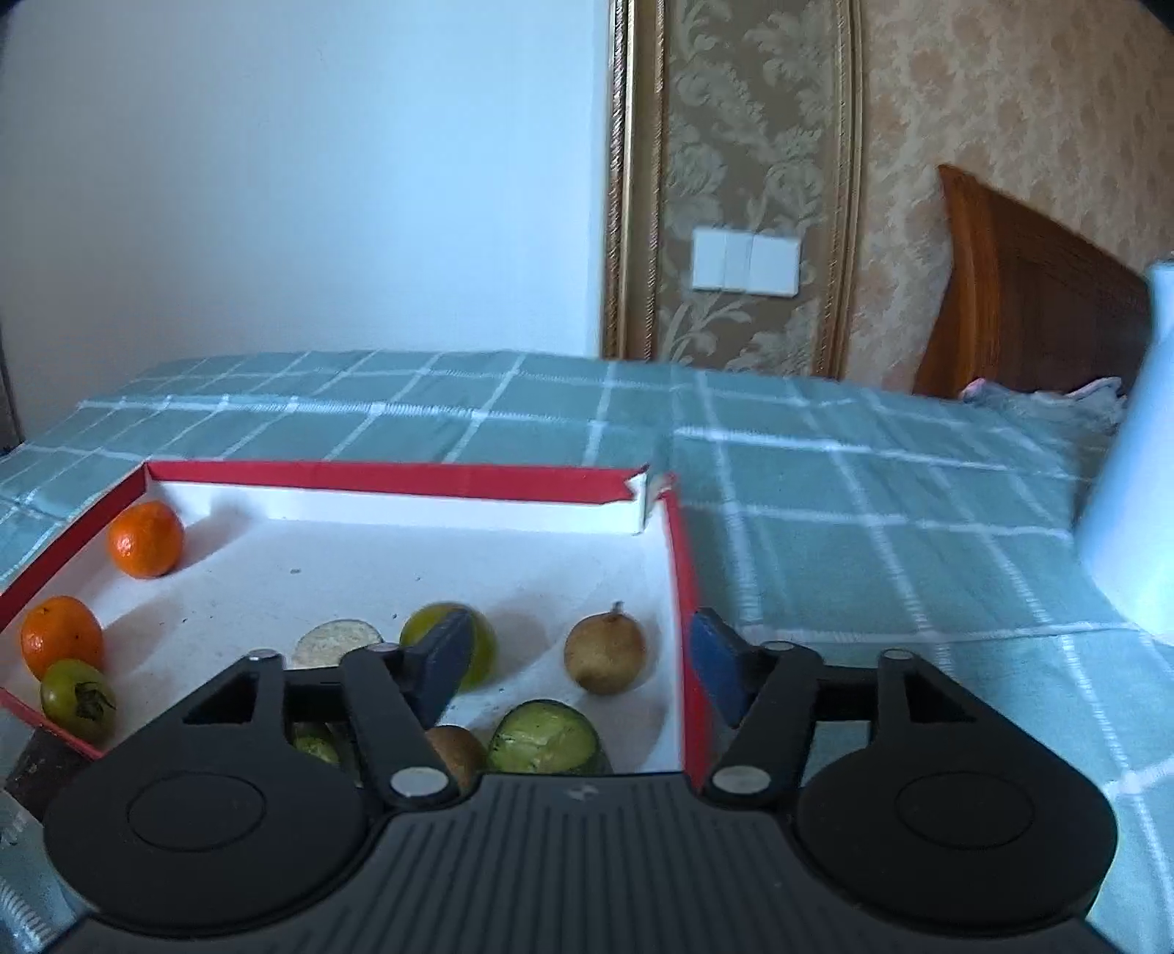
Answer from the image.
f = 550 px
more remote of the red box located at (382, 478) and the small brown fruit located at (604, 654): The red box.
width across the small brown fruit located at (604, 654): 3.0 cm.
